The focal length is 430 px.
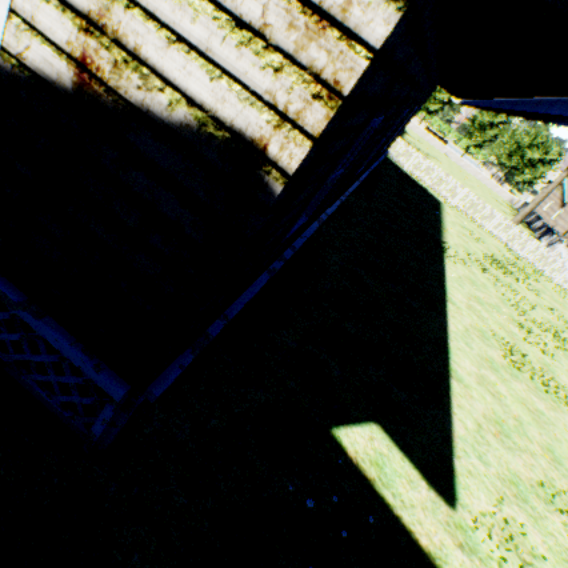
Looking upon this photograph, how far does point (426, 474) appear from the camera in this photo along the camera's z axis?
667 cm

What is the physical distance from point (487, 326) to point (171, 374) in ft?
39.3

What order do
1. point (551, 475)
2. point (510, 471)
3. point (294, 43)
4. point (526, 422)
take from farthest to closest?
point (526, 422) > point (551, 475) > point (510, 471) > point (294, 43)

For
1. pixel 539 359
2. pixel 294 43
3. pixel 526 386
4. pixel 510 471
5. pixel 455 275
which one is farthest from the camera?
pixel 455 275

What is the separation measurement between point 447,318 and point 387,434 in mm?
6032

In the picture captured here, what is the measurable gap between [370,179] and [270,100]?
17714 mm

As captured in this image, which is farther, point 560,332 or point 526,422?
point 560,332

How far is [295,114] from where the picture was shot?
2241mm

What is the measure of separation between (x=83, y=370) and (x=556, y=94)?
4.13m

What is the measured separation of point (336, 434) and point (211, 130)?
16.1 ft

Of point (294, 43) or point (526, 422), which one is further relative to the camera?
point (526, 422)

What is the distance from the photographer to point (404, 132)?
44.1 m

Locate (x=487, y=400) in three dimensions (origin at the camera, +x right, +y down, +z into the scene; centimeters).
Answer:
(437, 249, 967)

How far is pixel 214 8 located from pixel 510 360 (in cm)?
1257

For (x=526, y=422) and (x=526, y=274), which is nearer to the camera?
(x=526, y=422)

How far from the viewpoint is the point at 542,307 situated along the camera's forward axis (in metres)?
19.6

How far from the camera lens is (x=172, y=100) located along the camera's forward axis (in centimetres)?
242

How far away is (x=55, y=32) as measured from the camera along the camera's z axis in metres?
2.48

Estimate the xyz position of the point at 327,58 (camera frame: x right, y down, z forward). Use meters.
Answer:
(0.21, -1.13, 2.09)

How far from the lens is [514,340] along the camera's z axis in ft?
45.4

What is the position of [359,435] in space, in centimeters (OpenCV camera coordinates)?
(107, 218, 641)

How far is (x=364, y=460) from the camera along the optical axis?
20.0ft

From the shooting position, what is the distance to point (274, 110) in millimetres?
2266
